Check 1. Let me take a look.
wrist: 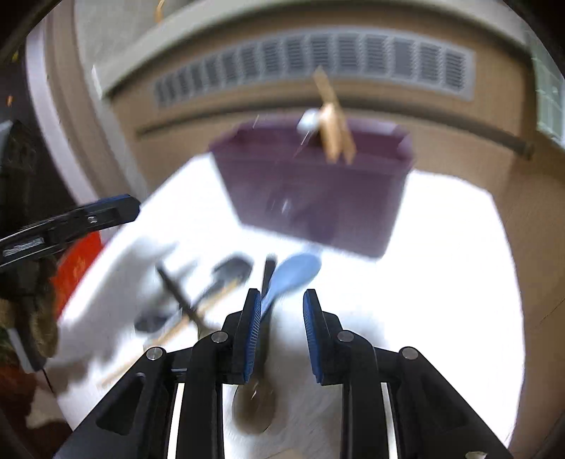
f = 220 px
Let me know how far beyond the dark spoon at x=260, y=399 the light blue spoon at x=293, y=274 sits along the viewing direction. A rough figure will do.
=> roughly 62 millimeters
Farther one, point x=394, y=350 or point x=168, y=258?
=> point x=168, y=258
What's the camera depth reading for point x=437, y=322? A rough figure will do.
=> roughly 142 millimeters
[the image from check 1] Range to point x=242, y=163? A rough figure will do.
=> roughly 176 millimeters
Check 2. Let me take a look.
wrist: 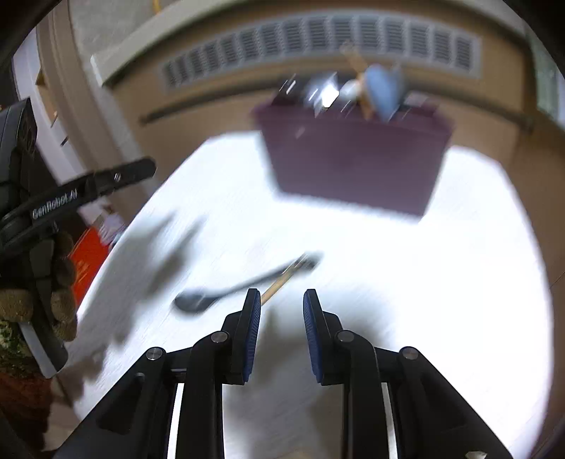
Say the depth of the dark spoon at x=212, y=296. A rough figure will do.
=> roughly 181 millimeters
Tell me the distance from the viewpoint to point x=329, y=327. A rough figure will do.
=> roughly 89 millimeters
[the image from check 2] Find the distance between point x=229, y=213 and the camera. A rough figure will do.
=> roughly 248 millimeters
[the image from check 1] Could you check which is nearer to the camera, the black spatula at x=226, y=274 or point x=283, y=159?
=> point x=283, y=159
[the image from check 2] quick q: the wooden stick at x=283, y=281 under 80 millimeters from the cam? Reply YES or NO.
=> NO
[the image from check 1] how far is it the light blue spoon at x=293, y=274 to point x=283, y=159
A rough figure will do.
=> roughly 98 millimeters
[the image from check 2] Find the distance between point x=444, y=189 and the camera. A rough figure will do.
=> roughly 208 millimeters
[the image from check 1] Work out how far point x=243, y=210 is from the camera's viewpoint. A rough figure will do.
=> roughly 229 millimeters
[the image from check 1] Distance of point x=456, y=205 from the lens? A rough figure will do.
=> roughly 225 millimeters
